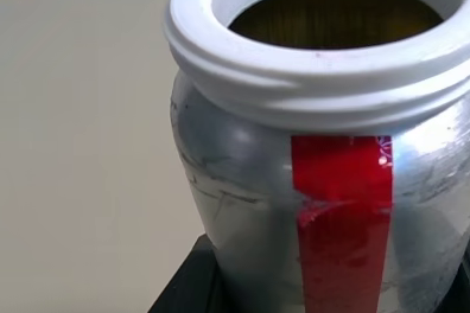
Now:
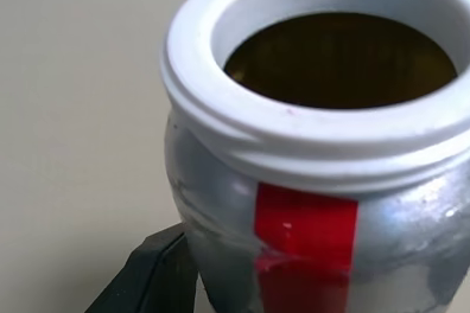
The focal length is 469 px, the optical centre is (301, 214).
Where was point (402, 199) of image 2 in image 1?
moved
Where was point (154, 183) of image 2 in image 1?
hidden
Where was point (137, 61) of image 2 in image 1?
hidden
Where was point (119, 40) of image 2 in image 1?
hidden
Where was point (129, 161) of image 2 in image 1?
hidden
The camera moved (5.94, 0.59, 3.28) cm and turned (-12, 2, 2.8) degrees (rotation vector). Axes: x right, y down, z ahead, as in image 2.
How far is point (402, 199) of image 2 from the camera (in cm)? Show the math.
Match in image 1: it moved, so can't triangulate
Depth ≈ 6.4 cm
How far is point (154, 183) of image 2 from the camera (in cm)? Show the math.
Match in image 1: hidden, so can't triangulate
Depth ≈ 19.3 cm
